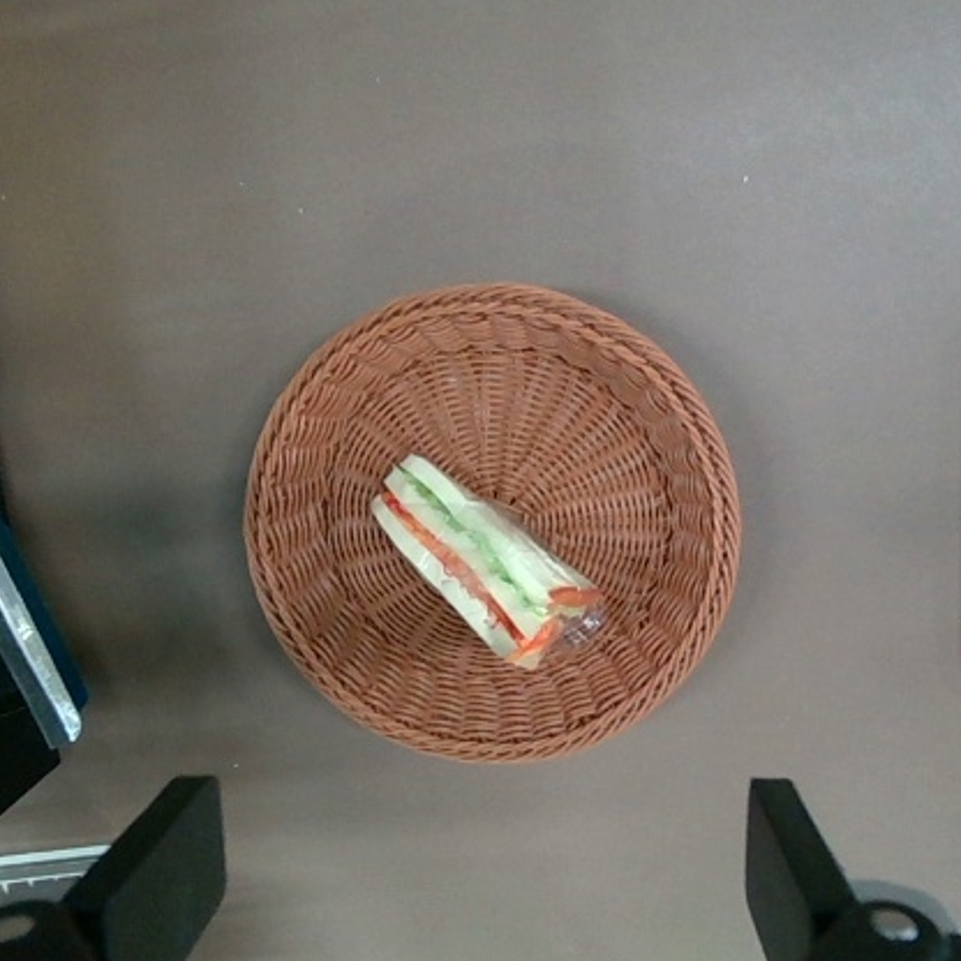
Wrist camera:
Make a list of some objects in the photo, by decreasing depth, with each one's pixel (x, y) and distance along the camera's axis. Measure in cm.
brown wicker basket: [544, 403]; 55.2 cm
wrapped sandwich: [525, 604]; 47.2 cm

